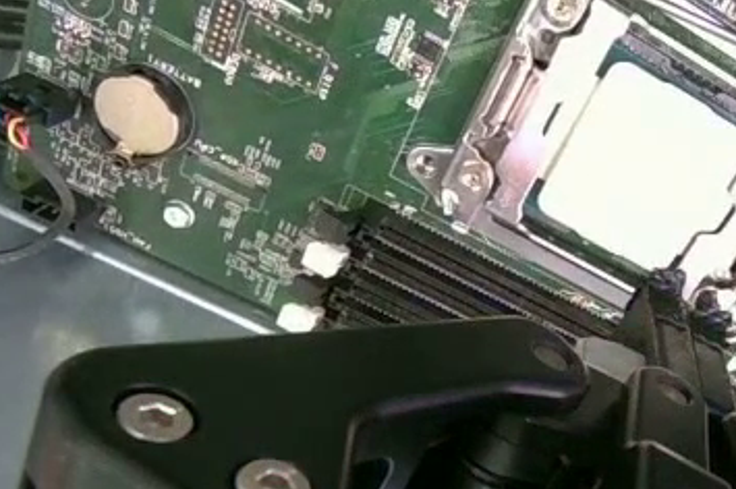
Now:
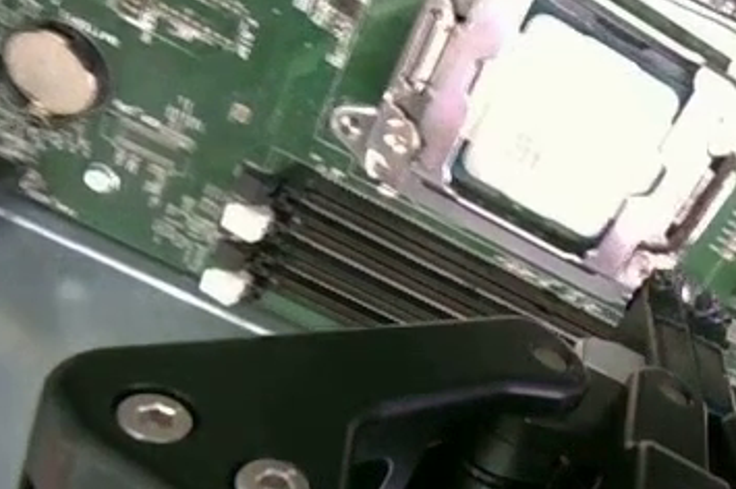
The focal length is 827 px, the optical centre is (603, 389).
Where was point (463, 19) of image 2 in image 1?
[542, 64]
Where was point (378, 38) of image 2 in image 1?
[456, 81]
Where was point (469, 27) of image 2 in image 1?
[548, 72]
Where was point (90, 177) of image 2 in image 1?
[168, 213]
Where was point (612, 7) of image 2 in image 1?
[689, 53]
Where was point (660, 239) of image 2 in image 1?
[724, 273]
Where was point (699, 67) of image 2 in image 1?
out of view
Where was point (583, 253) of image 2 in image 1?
hidden
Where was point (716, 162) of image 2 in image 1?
out of view
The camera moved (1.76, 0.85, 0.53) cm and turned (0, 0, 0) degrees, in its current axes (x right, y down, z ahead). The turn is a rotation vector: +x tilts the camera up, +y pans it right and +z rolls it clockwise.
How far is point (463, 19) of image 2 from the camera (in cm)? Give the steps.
In image 1: (542, 64)
Lens distortion: small
With the camera's turn undone = (542, 64) rotated by (0, 0, 0) degrees = (542, 64)
Shift in x = 542 - 463 = 79 px
Pixels from centre = 542 - 603 = -61 px
Depth = (focal length × move right - pixels from centre × move ahead) / shift = (827 × 1.76 - (-61) × 0.53) / 79 = (1455.52 - (-32.33)) / 79 = 1487.85 / 79 = 18.8 cm
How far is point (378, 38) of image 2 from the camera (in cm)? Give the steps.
In image 1: (456, 81)
Lens distortion: small
With the camera's turn undone = (456, 81) rotated by (0, 0, 0) degrees = (456, 81)
Shift in x = 456 - 378 = 78 px
Pixels from centre = 456 - 603 = -147 px
Depth = (focal length × move right - pixels from centre × move ahead) / shift = (827 × 1.76 - (-147) × 0.53) / 78 = (1455.52 - (-77.91)) / 78 = 1533.43 / 78 = 19.7 cm
